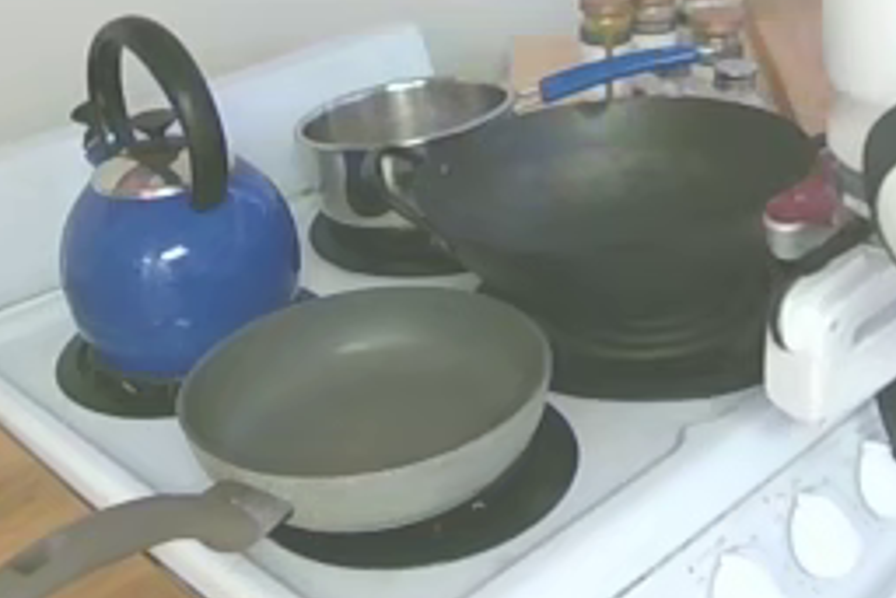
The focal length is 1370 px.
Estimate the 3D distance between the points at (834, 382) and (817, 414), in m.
0.02
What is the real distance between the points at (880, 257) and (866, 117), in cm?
7.7
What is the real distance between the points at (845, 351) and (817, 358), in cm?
1.9
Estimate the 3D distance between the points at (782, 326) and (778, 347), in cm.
2.3
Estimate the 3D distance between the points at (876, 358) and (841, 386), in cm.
2.6
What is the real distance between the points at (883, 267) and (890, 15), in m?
0.14
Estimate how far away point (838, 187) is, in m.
0.68
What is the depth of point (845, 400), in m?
0.69
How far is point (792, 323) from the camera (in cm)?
66.2
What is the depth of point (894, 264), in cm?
67.1
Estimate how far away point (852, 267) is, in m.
0.67
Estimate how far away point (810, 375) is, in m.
0.67
